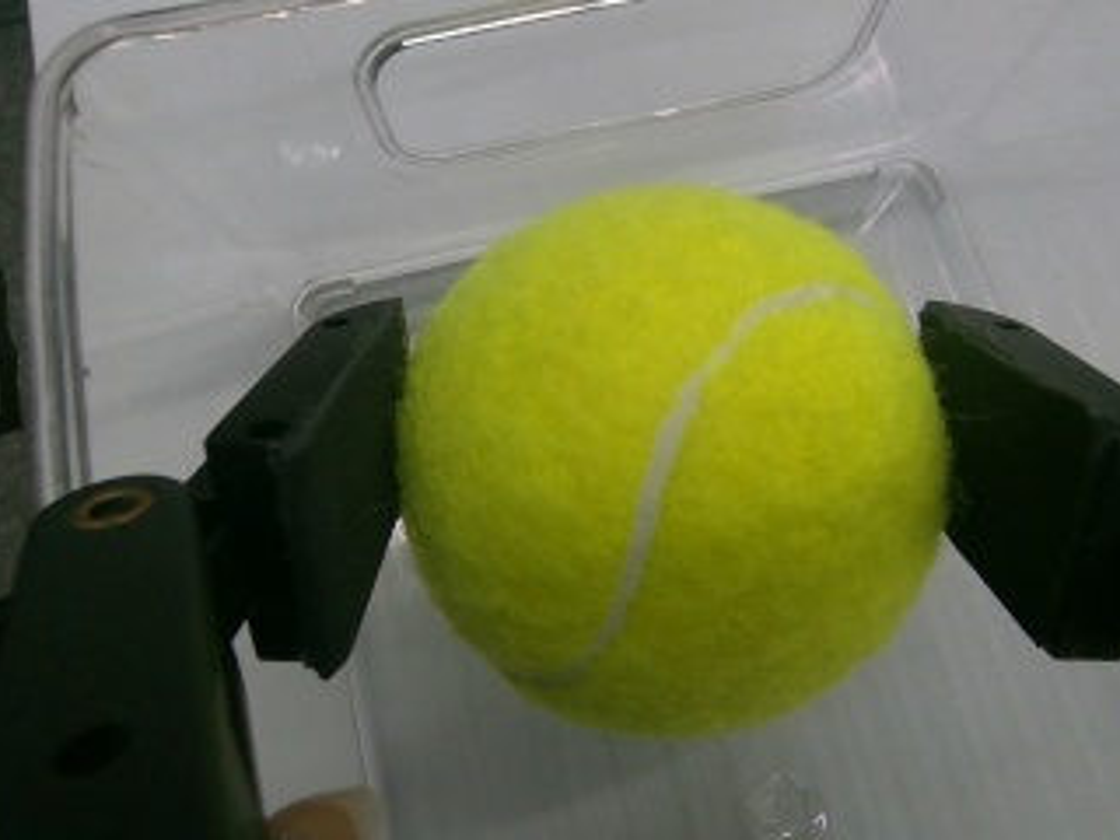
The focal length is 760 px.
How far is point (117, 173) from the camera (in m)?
0.177
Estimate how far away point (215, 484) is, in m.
0.075
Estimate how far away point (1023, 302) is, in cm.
17.2
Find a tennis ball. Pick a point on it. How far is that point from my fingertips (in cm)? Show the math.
Where the fingertips would meet: at (645, 387), depth ≈ 10.8 cm
Tennis ball: at (677, 442), depth ≈ 7.7 cm
Ahead = object depth − fingertip depth = 7.7 − 10.8 = -3.1 cm
Right of the fingertips ≈ 0.2 cm
Down from the fingertips ≈ 0.7 cm
Distance = √(ahead² + right² + down²) = √((-3.1)² + 0.2² + 0.7²) = 3.2 cm
